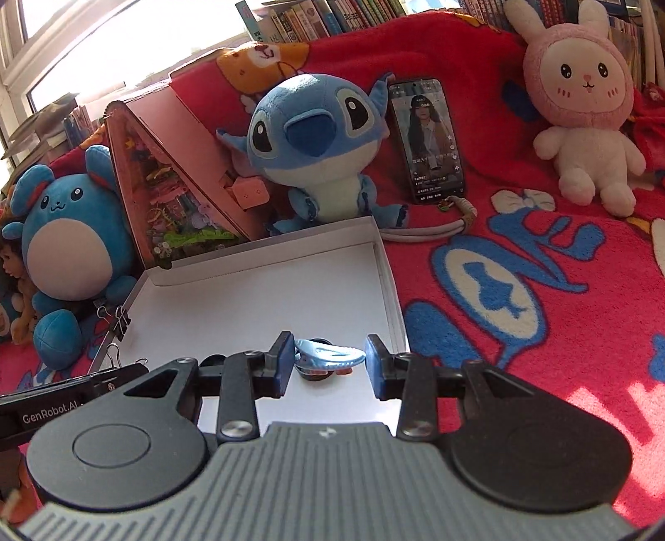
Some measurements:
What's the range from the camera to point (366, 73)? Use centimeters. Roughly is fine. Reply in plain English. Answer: 34 cm.
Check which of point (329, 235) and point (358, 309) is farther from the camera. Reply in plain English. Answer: Point (329, 235) is farther.
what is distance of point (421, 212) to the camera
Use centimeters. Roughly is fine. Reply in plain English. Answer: It's 36 cm away.
